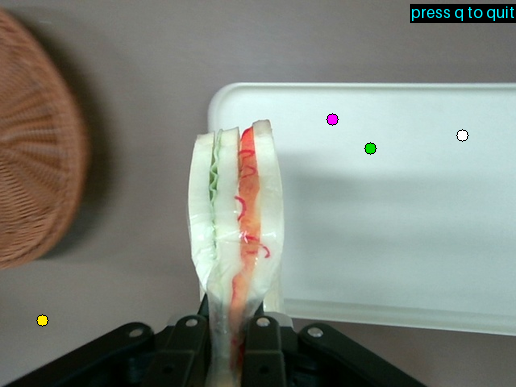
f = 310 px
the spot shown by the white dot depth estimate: 0.31m
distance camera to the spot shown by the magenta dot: 0.32m
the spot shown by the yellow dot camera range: 0.44m
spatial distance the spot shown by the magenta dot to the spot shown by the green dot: 0.05m
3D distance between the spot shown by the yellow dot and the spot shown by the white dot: 0.57m
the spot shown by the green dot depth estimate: 0.33m
